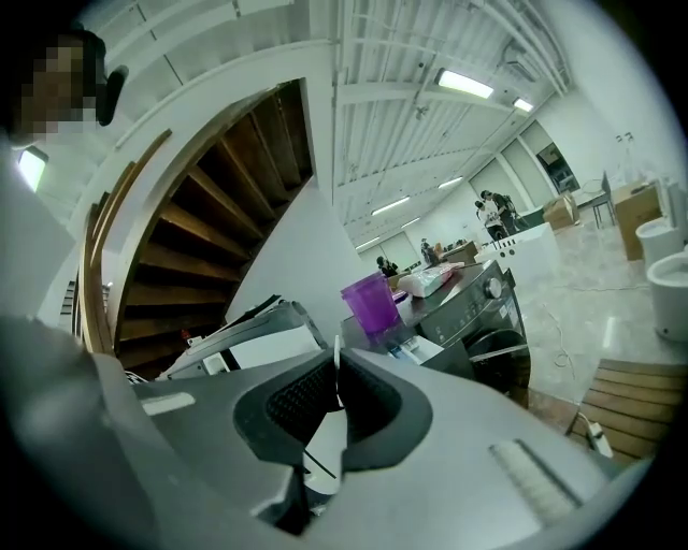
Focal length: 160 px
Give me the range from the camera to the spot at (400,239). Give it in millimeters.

roughly 5158 mm

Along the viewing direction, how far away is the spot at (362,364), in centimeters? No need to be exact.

roughly 8 cm

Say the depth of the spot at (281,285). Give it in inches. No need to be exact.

roughly 69 in

